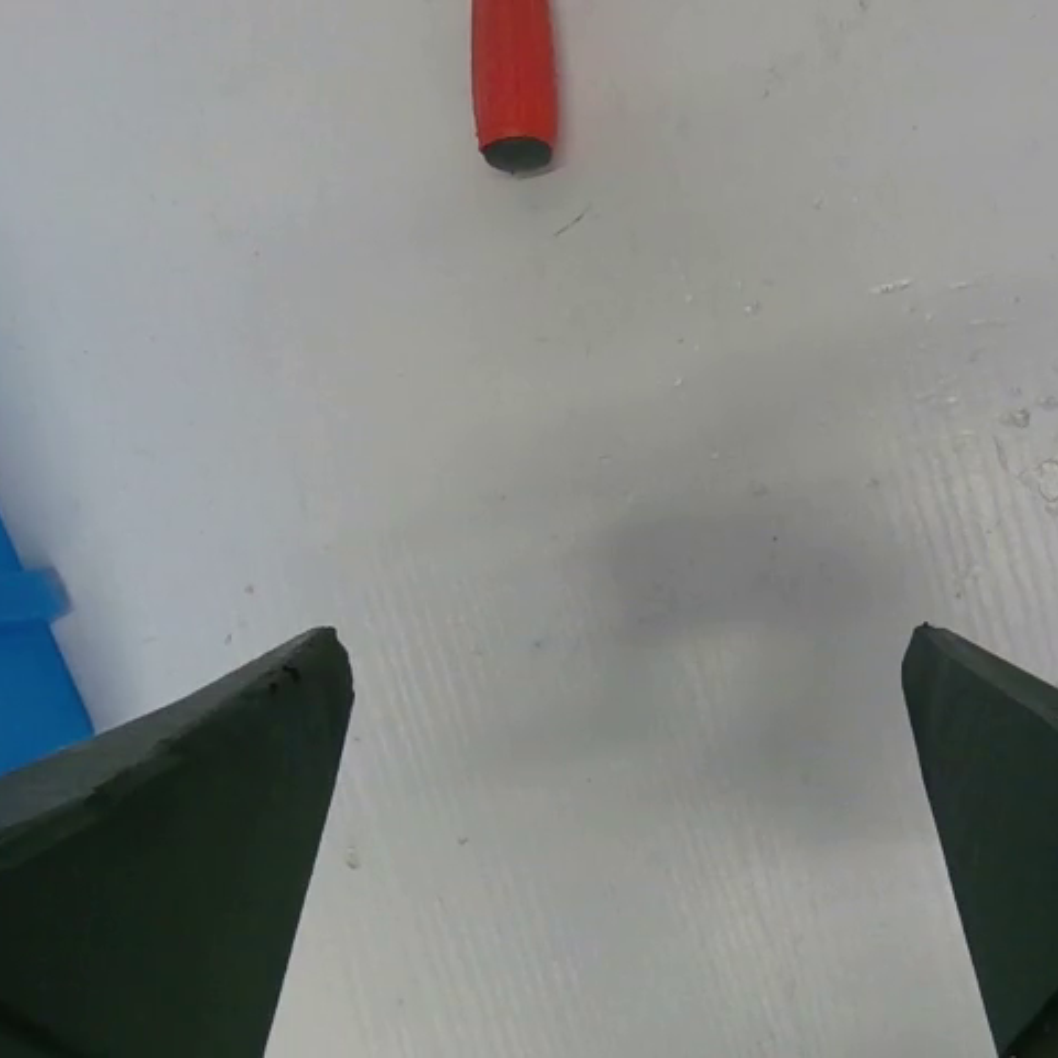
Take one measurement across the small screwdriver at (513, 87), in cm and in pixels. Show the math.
Real size ≈ 2.3 cm
Opposite edges: (472, 87), (558, 87)
Size in the image = 558 − 472 = 86 px
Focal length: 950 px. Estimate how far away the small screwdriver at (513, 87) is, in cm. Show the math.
Distance = focal length × real size / size in the image = 950 × 2.3 / 86 = 25.4 cm
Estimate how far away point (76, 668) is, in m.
0.297
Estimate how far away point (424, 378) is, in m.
0.275
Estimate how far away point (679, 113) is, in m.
0.260
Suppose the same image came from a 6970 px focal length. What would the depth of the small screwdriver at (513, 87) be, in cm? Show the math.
Distance = focal length × real size / size in the image = 6970 × 2.3 / 86 = 186.4 cm
